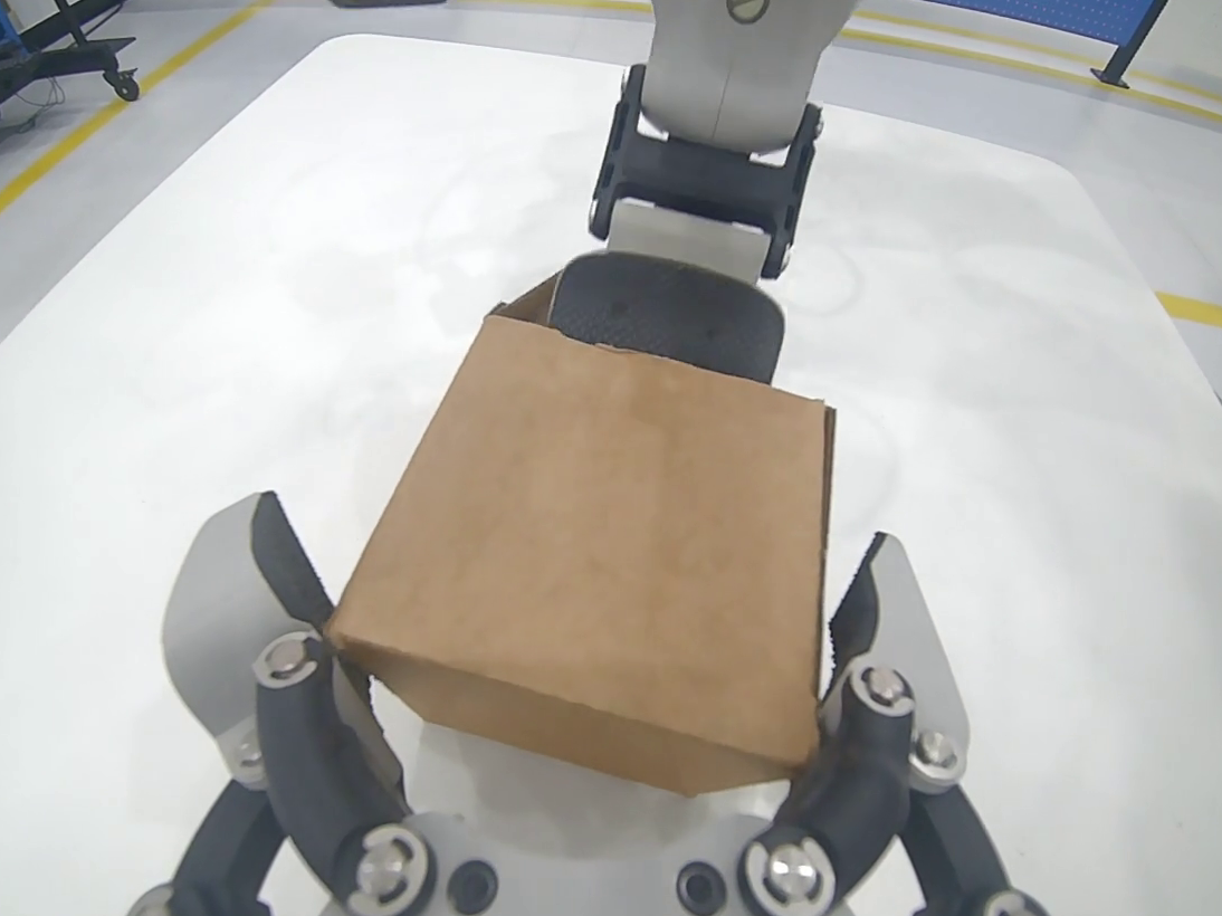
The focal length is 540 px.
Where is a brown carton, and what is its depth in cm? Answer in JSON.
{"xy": [589, 574], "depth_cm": 9.3}
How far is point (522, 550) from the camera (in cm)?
9.4
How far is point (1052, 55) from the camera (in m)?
2.075
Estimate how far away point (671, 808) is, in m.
0.145
